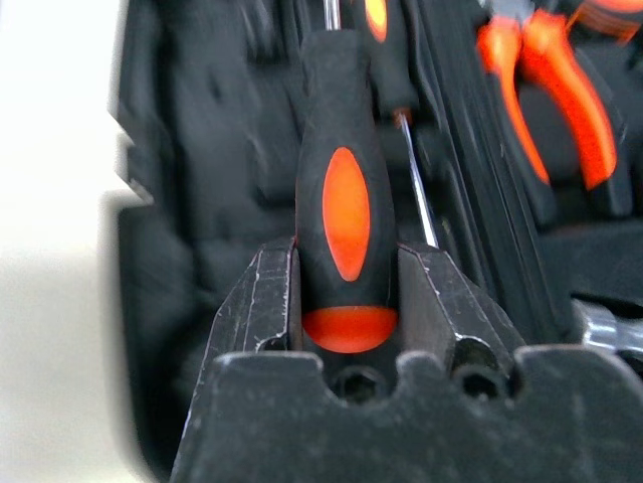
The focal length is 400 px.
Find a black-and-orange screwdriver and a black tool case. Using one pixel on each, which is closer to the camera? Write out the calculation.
Black-and-orange screwdriver: at (345, 218), depth ≈ 9.0 cm
Black tool case: at (211, 111), depth ≈ 17.1 cm
Depths: 9.0 < 17.1
Closer: black-and-orange screwdriver
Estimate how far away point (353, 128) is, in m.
0.100
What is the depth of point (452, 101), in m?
0.169
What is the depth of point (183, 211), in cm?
15.3
